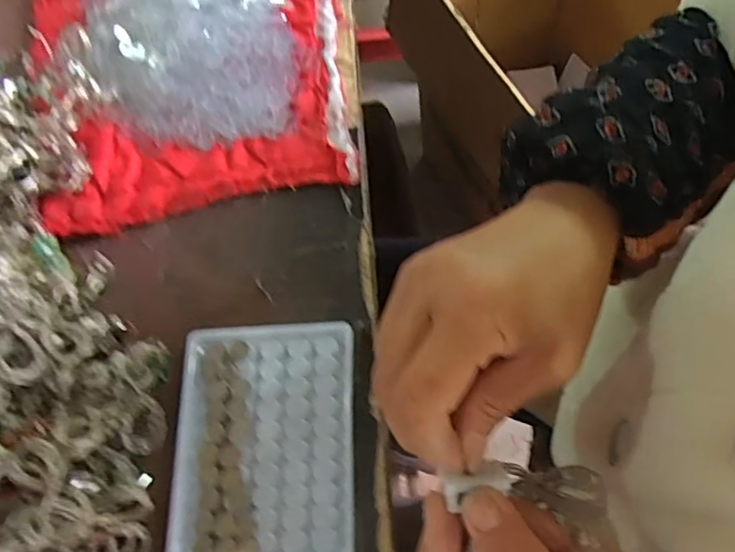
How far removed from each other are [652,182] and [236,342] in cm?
24.1

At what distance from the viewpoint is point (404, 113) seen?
4.072 ft

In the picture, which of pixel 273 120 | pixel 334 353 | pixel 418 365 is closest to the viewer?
pixel 418 365

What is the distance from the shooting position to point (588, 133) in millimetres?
243

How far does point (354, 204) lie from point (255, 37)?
0.145m

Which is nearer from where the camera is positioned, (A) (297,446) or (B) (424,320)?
(B) (424,320)

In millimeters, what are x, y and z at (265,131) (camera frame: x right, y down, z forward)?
(-66, -97, 405)

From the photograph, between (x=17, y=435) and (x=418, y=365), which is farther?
(x=17, y=435)

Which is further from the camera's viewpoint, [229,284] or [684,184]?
[229,284]

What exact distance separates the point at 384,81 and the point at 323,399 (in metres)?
1.075

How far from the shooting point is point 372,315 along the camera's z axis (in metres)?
0.353

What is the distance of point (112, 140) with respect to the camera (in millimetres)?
416

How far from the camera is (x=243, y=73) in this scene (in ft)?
1.370

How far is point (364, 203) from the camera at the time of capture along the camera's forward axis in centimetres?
38.3

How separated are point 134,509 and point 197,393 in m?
0.066

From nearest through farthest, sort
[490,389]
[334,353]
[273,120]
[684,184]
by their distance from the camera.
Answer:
[490,389] < [684,184] < [334,353] < [273,120]

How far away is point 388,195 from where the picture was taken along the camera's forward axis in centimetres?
98.5

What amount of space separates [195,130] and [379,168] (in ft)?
1.919

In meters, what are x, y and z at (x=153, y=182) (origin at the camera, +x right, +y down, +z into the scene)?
(-0.136, -0.061, 0.401)

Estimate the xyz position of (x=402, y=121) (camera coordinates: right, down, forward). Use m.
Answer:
(0.080, -0.329, 1.243)

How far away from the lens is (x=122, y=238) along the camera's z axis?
394 millimetres

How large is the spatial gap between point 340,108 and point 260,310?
0.494ft

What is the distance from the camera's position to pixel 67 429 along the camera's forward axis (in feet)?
0.947
